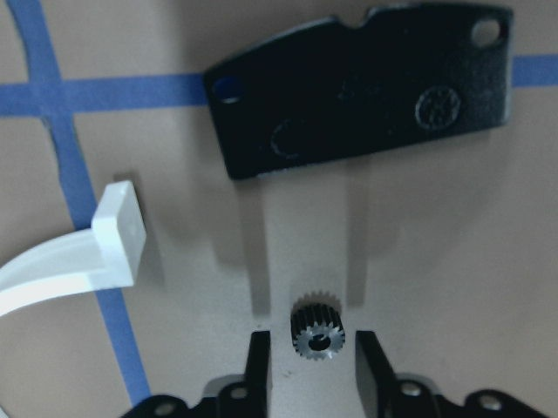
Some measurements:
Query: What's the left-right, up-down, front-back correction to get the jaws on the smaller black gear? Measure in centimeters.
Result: right by 0.1; up by 1.3; back by 0.4
